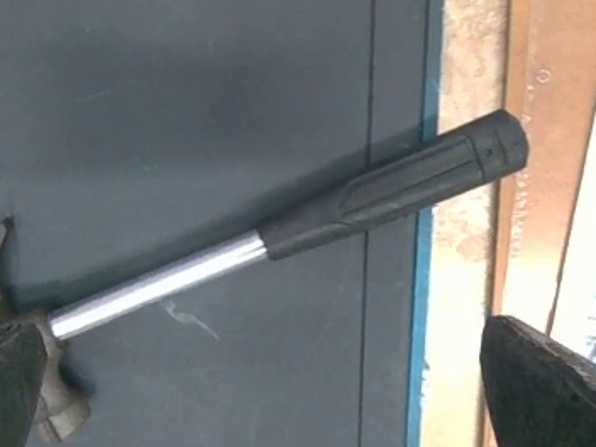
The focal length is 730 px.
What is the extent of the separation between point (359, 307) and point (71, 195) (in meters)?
0.092

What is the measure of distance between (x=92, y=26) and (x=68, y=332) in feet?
0.283

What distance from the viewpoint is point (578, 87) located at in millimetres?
255

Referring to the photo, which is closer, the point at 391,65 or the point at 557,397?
the point at 557,397

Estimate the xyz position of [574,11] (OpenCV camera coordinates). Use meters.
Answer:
(0.095, -0.073, 0.247)

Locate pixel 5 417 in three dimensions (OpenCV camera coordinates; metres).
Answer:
(-0.051, 0.034, 0.128)

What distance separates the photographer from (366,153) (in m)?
0.212

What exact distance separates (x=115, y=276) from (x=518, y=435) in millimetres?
129

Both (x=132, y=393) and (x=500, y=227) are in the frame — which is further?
(x=500, y=227)

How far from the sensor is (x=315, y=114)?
0.207 m

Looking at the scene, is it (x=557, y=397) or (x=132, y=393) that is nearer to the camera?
(x=557, y=397)

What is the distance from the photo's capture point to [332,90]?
20.6 cm

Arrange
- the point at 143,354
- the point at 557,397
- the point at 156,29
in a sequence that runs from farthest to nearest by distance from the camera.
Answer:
the point at 143,354, the point at 156,29, the point at 557,397

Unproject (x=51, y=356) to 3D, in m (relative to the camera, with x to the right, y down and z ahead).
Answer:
(-0.071, 0.038, 0.212)

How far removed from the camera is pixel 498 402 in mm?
138

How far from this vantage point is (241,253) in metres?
0.206

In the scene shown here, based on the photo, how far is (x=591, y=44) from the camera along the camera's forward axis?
0.823ft

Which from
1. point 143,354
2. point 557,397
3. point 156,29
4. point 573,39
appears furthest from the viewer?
point 573,39

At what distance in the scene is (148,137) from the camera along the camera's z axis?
204 mm

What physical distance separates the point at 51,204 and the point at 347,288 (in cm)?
9.1

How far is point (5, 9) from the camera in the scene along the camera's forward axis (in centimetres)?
19.1

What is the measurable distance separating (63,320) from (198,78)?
7.9 centimetres

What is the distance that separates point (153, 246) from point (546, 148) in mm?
143
